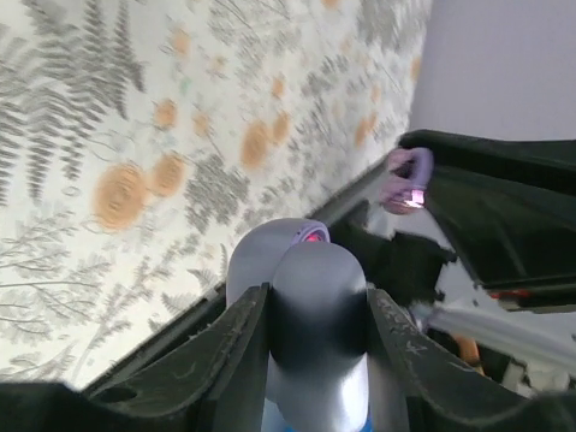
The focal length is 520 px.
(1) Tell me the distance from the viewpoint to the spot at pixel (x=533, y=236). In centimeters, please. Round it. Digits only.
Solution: 21
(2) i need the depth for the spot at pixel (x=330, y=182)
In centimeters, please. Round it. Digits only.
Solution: 61
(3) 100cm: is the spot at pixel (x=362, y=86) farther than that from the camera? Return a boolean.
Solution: false
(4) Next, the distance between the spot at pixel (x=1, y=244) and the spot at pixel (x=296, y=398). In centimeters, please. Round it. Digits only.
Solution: 17
